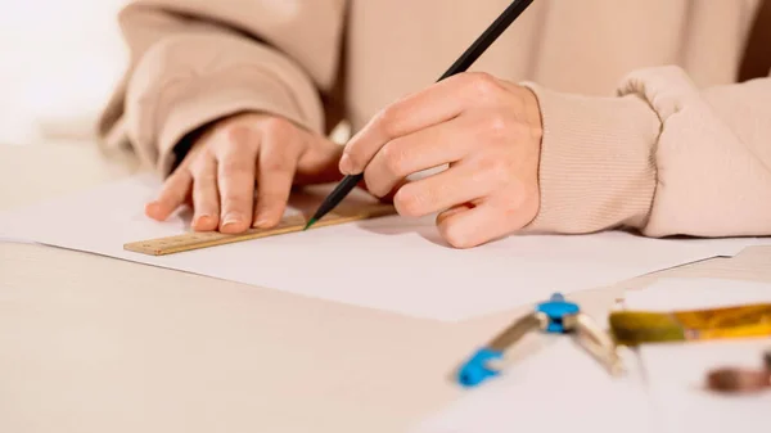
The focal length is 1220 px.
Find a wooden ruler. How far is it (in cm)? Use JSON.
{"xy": [255, 234], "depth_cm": 76.3}
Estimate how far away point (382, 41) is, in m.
1.06
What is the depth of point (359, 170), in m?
0.77
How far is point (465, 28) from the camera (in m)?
1.02
